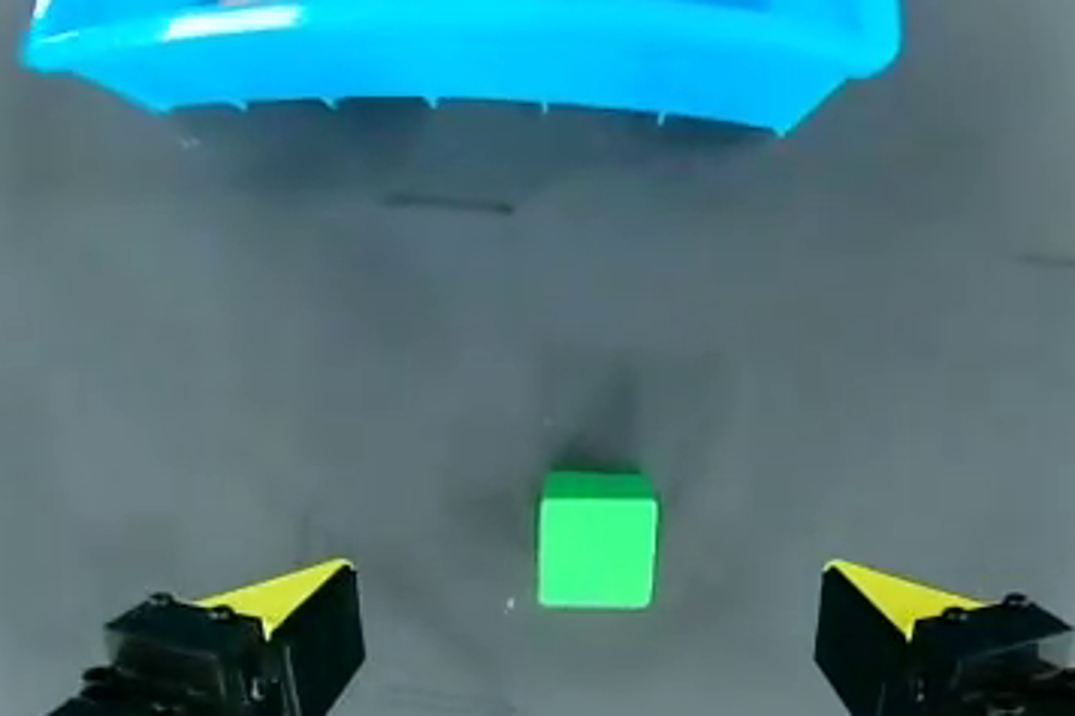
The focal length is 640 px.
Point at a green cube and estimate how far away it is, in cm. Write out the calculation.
Pixel: (596, 518)
Edge pixels: (539, 540), (656, 540)
Apparent size = 656 - 539 = 117 px
Real size ~ 2.9 cm
Depth = focal length * real size / apparent size = 640 * 2.9 / 117 = 15.9 cm
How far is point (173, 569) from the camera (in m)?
0.172
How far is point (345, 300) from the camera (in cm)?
17.5
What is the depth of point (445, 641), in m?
0.178
